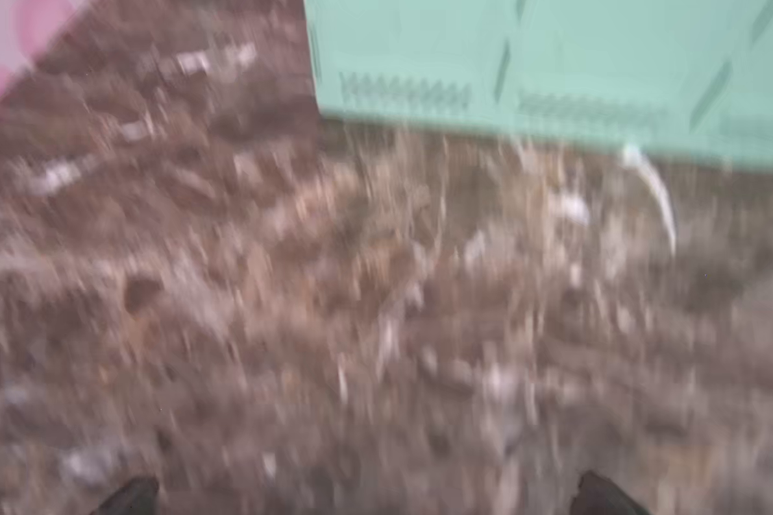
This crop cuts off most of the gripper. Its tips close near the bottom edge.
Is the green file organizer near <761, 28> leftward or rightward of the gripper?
Relative to my fingers, the green file organizer near <761, 28> is on my right.
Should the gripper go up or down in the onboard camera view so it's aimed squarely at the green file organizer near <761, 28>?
To line up on the green file organizer near <761, 28>, the camera view shows the gripper should go up.
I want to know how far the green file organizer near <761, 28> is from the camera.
Seen from the camera, the green file organizer near <761, 28> lies at a depth of 149mm.
